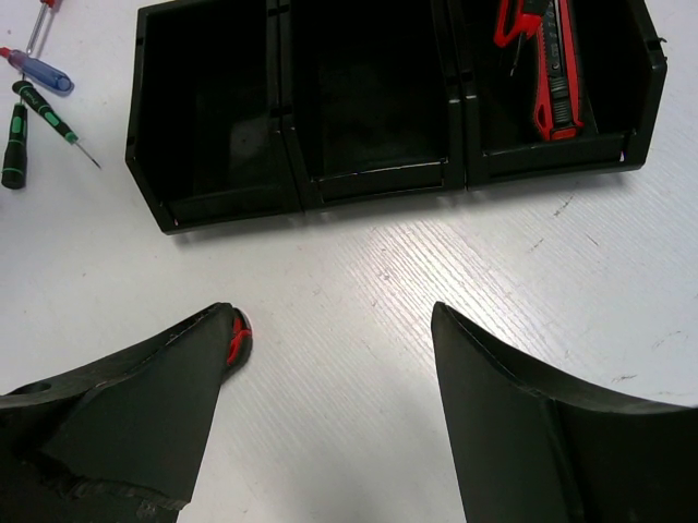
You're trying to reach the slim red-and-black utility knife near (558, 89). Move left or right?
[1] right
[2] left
1
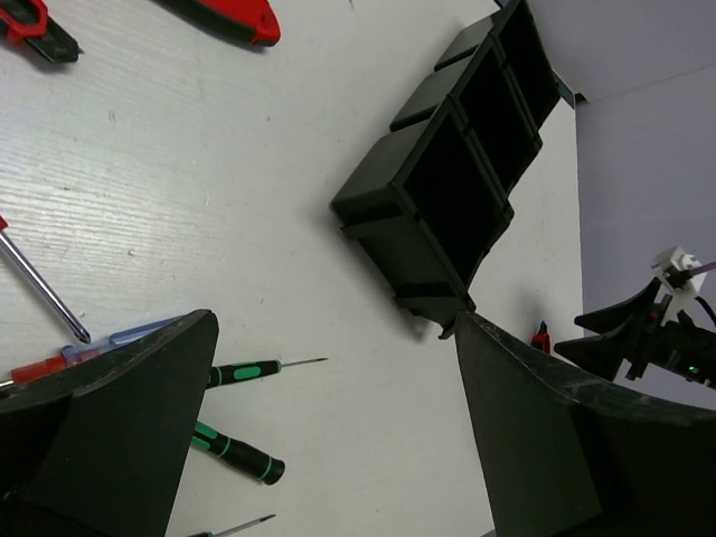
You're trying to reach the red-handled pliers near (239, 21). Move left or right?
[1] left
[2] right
1
